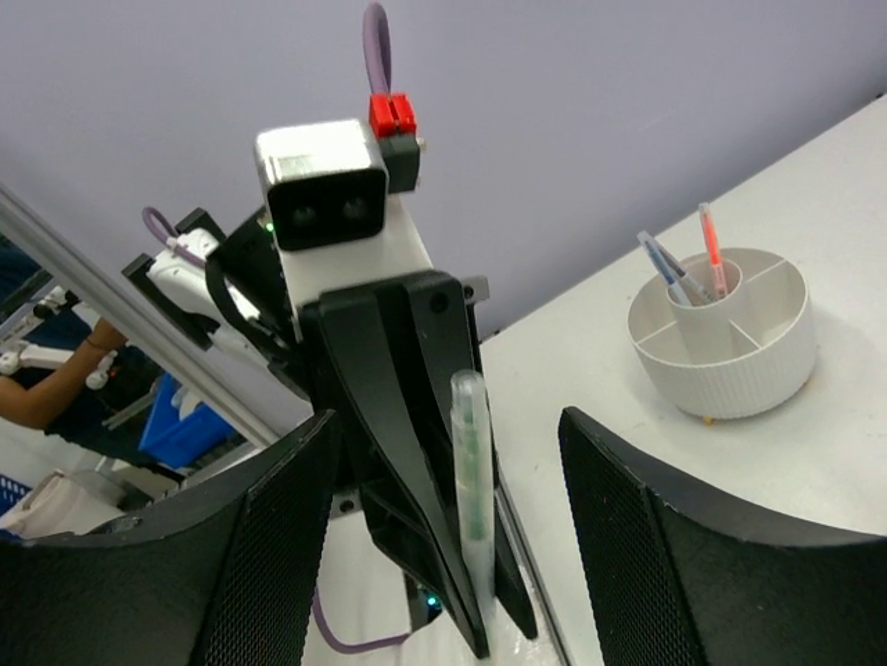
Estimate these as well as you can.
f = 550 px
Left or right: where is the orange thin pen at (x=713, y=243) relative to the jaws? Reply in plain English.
My answer: right.
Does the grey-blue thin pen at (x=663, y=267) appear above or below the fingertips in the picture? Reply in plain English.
The grey-blue thin pen at (x=663, y=267) appears above the fingertips in the picture.
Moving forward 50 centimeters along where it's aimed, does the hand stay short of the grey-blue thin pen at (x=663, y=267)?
Nope
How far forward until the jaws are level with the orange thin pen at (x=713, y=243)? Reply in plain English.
Around 28.0 centimeters to go.
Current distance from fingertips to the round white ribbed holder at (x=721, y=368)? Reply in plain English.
Around 35.1 centimeters to the round white ribbed holder.
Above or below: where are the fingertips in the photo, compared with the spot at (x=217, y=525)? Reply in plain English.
In the photo, the fingertips are above the spot at (x=217, y=525).
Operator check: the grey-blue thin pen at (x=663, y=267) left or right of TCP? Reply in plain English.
Easy: right.
